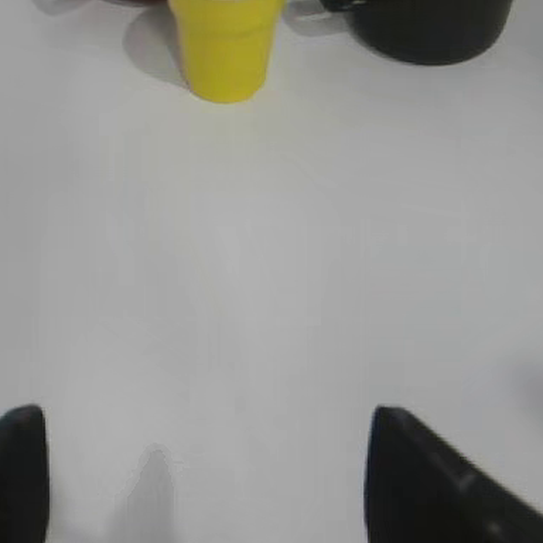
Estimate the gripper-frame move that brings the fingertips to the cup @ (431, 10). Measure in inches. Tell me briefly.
Go 5.0 inches right, 2.8 inches up and 12.1 inches forward.
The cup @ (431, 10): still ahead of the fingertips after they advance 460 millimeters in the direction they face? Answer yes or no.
no
